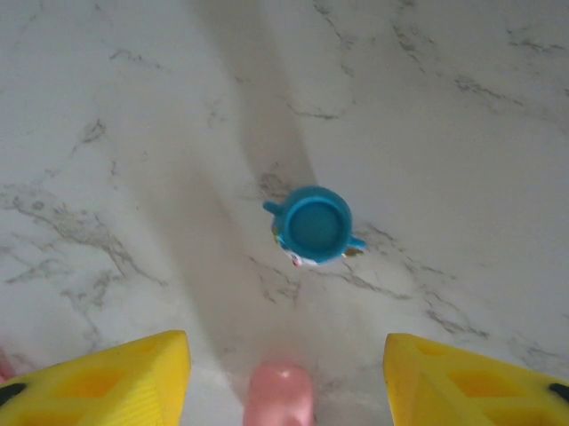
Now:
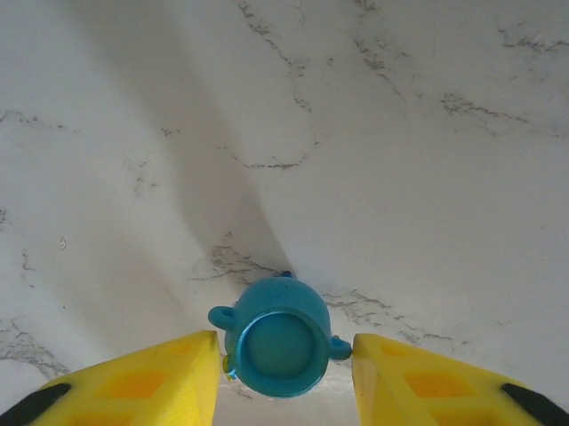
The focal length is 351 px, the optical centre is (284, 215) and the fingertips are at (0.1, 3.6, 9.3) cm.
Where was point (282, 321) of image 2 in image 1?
[318, 208]
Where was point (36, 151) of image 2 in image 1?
[136, 82]
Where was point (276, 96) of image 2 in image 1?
[328, 62]
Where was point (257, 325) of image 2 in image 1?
[300, 210]
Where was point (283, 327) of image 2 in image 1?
[319, 212]
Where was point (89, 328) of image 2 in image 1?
[154, 227]
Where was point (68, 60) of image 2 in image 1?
[173, 16]
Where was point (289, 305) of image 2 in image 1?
[325, 196]
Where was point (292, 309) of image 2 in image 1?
[329, 200]
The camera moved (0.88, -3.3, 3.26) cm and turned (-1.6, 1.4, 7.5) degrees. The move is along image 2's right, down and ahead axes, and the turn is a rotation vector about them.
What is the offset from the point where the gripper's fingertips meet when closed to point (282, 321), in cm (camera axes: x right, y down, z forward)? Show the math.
Match in image 1: (318, 208)
Lens distortion: small
Without the rotation = (318, 208) rotated by (1.6, -1.4, -7.5) degrees = (308, 194)
Disparity in y = 194 - 321 = -127 px
Pixels from centre = 194 - 215 = -21 px
Depth = (focal length * move down - pixels from centre * move ahead) / disparity = (351 * (-3.3) - (-21) * 3.26) / (-127) = (-1158.3 - (-68.46)) / (-127) = -1089.84 / (-127) = 8.6 cm
Right of the camera = (x - centre x) * depth / focal length = (282 - 284) * 8.6 / 351 = 0.0 cm
Down from the camera = (y - centre y) * depth / focal length = (321 - 215) * 8.6 / 351 = 2.6 cm
From the fingertips = (right, down, depth) - fingertips = (0.0, 2.6, 8.6) - (0.1, 3.6, 9.3) = (-0.1, -1.0, -0.7) cm
Between the fingers? maybe
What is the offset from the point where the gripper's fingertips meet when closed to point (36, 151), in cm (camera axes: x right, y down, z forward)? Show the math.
Match in image 1: (136, 82)
Lens distortion: small
Without the rotation = (136, 82) rotated by (1.6, -1.4, -7.5) degrees = (107, 91)
Disparity in x = 107 - 36 = 71 px
Pixels from centre = 107 - 284 = -177 px
Depth = (focal length * move right - pixels from centre * move ahead) / disparity = (351 * 0.88 - (-177) * 3.26) / 71 = (308.88 - (-577.02)) / 71 = 885.9 / 71 = 12.5 cm
Right of the camera: about -9.0 cm
Down from the camera: about -2.3 cm
From the fingertips = (right, down, depth) - fingertips = (-9.0, -2.3, 12.5) - (0.1, 3.6, 9.3) = (-9.1, -5.9, 3.2) cm
Between the fingers? no
